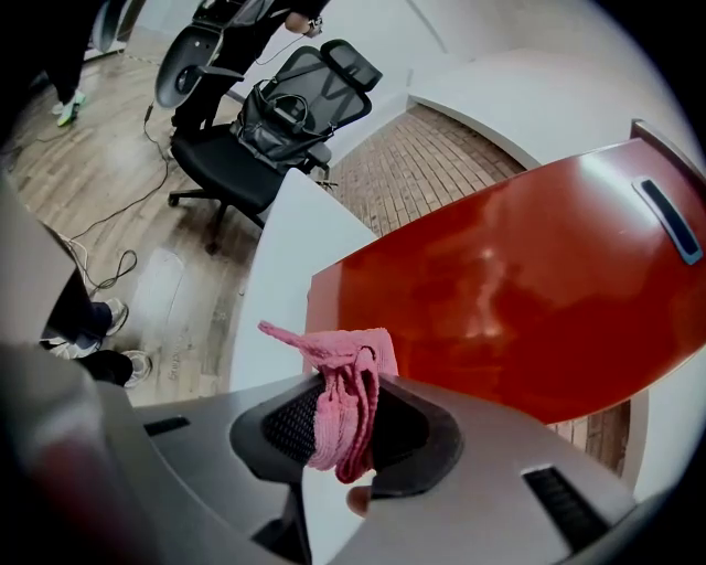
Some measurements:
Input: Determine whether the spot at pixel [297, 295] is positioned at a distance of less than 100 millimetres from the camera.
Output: no
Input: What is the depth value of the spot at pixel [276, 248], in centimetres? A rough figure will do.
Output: Roughly 25 centimetres from the viewpoint.
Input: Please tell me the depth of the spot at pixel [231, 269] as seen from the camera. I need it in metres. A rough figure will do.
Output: 0.84 metres or so.
